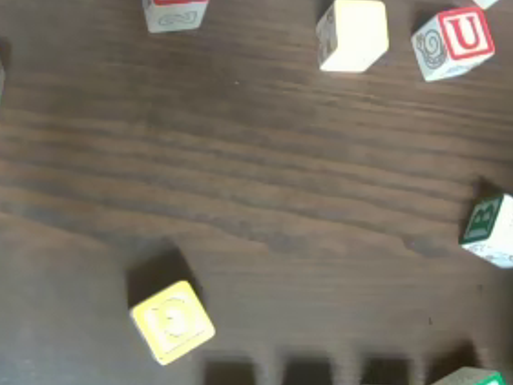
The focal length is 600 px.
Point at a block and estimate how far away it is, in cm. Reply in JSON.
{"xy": [170, 318], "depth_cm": 27.9}
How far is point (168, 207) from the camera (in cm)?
31.8
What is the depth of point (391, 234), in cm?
34.0
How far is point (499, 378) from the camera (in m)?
0.306
